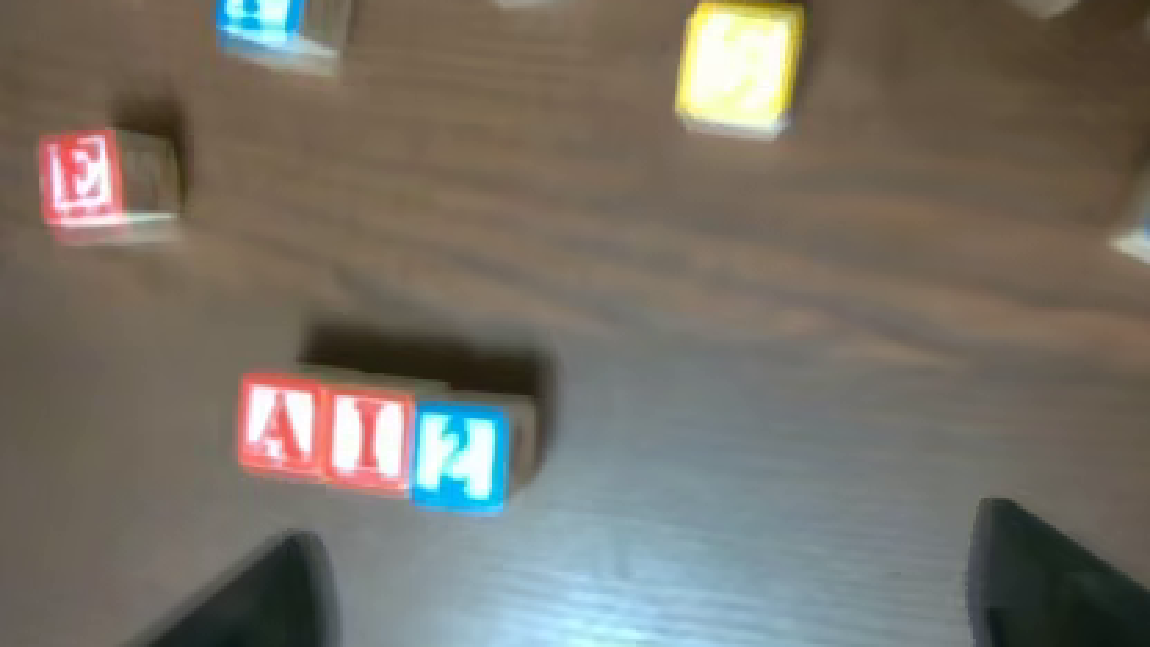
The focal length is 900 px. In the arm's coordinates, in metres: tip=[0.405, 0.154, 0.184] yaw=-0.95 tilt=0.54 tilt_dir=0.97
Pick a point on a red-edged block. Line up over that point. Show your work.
Red-edged block: pixel (78, 153)
Where the gripper would land: (753, 429)
Offset right in the picture ≈ -0.221 m
Offset up in the picture ≈ 0.088 m
Picture right, in the arm's axes = (cos(yaw), sin(yaw)) = (cos(-0.95), sin(-0.95)) = (0.582, -0.813)
Picture up, in the arm's axes = (-sin(yaw), cos(yaw)) = (0.813, 0.582)
Move = offset right * picture right + offset up * picture up = -0.221 * (0.582, -0.813) + 0.088 * (0.813, 0.582) = (-0.057, 0.231) m
New position = tip + move = (0.405, 0.154) + (-0.057, 0.231) = (0.348, 0.385) m
Length of the move = sqrt((-0.057)^2 + 0.231^2) = 0.238 m
Lined up already (within 0.02 m)? 0.238 >= 0.02, so no
